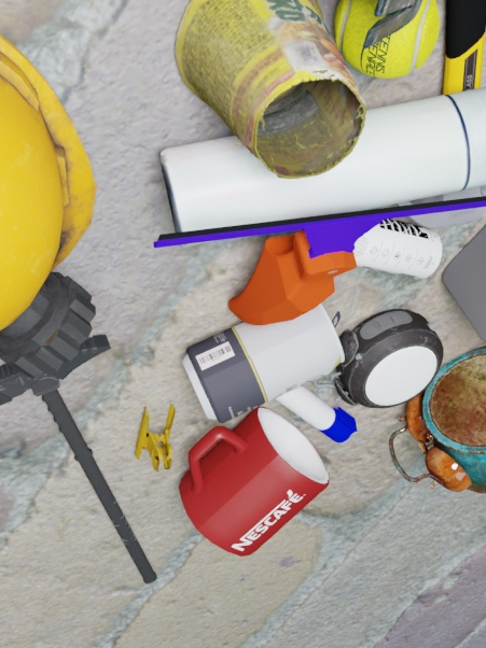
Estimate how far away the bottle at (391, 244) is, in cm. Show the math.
Edge pixels: (354, 241), (441, 259)
True size ≈ 6.7 cm
Apparent size = √((441 - 354)² + (259 - 241)²) = 89 px
Focal length ≈ 990 px
Distance from the camera = focal length · true size / apparent size = 990 · 6.7 / 89 = 74.5 cm
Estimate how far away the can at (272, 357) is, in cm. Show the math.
Edge pixels: (194, 390), (334, 326)
True size ≈ 11.9 cm
Apparent size = √((334 - 194)² + (390 - 326)²) = 154 px
Distance from the camera = focal length · true size / apparent size = 990 · 11.9 / 154 = 76.5 cm
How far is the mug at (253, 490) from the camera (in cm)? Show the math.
Edge pixels: (195, 528), (300, 431)
True size ≈ 12.0 cm
Apparent size = √((300 - 195)² + (528 - 431)²) = 143 px
Distance from the camera = focal length · true size / apparent size = 990 · 12.0 / 143 = 83.1 cm
